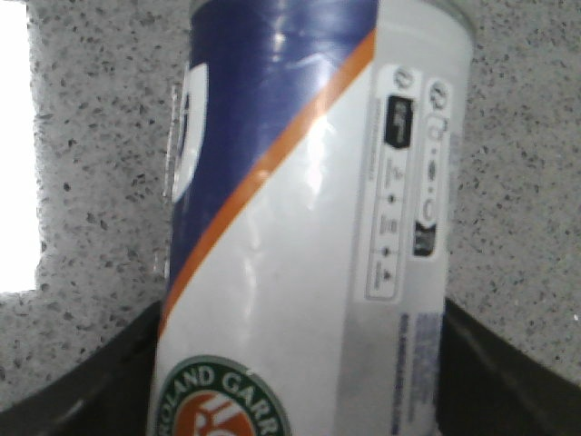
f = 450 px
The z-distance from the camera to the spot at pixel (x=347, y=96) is 3.1 inches.
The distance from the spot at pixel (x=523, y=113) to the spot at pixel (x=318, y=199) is 6.1 inches.
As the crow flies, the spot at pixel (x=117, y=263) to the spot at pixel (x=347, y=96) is 3.8 inches.
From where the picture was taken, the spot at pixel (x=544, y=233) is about 7.8 inches away.
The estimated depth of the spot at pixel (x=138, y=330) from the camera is 3.6 inches.
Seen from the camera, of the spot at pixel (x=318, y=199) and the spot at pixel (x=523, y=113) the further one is the spot at pixel (x=523, y=113).
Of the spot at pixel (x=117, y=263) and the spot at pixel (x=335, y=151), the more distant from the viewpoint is the spot at pixel (x=117, y=263).
